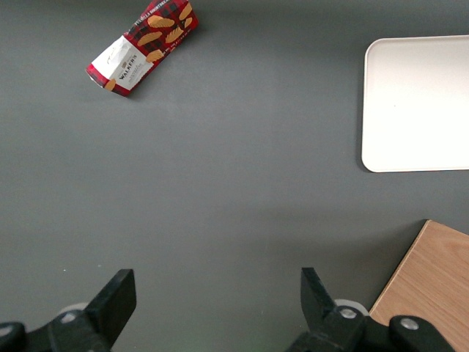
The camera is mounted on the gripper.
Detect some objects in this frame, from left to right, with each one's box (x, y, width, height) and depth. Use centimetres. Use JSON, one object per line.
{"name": "red snack box", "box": [86, 0, 113, 96], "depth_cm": 49.2}
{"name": "white tray", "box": [362, 35, 107, 137], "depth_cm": 58.2}

